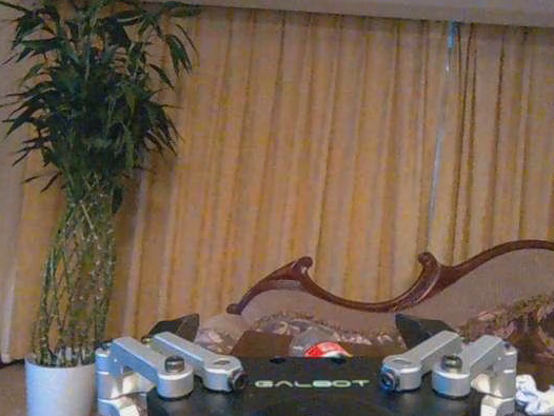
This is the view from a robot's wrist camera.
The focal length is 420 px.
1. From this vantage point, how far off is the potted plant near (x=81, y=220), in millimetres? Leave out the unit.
1832
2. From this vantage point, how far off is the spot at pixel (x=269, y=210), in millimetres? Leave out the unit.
2477
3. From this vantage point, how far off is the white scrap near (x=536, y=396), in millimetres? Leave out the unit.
488
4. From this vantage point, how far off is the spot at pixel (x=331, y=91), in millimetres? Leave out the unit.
2498
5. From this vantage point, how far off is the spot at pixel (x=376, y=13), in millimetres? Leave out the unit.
2425
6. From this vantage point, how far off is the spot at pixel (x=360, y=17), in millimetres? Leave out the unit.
2518
